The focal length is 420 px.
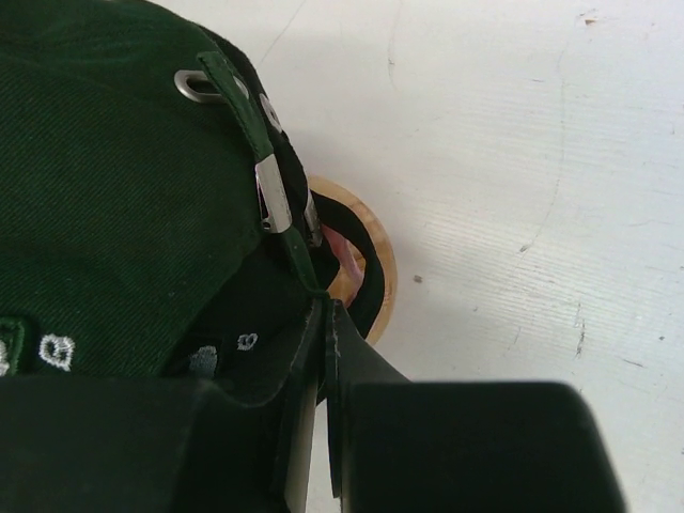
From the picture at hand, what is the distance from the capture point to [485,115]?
0.957 feet

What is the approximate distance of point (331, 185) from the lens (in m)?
0.311

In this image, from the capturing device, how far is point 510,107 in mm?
288

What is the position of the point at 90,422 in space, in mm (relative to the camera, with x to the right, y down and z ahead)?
(-19, 12, 32)

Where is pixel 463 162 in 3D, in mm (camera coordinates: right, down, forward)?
(85, -70, 294)

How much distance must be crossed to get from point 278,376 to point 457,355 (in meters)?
0.232

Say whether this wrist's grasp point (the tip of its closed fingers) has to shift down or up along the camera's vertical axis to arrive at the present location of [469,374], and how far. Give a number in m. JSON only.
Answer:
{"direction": "down", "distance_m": 0.060}

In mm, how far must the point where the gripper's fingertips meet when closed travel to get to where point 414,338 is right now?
164

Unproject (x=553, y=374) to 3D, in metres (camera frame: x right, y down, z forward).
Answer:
(0.139, 0.073, 0.273)

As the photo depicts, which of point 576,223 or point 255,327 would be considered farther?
point 576,223

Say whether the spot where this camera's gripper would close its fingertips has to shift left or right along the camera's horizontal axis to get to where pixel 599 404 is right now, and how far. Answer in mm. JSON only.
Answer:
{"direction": "right", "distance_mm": 27}

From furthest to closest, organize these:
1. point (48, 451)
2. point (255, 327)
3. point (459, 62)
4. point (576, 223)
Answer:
point (459, 62), point (576, 223), point (255, 327), point (48, 451)

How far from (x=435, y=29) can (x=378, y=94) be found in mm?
61

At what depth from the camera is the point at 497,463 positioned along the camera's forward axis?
3.0 centimetres

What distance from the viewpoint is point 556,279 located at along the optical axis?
27.5cm

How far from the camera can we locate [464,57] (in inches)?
11.71

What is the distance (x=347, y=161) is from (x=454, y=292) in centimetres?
12.5

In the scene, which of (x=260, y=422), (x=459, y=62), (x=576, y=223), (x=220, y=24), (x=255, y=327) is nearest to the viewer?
(x=260, y=422)

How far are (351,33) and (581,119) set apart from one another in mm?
179

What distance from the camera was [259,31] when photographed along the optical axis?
1.125ft

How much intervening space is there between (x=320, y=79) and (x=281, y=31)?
0.183ft

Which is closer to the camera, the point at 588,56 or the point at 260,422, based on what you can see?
the point at 260,422

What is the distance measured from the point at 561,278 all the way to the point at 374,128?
168 mm

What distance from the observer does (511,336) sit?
281mm

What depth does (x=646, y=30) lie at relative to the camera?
0.267m

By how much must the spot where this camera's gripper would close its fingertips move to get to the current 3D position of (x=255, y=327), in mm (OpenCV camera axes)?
(-15, -1, -46)
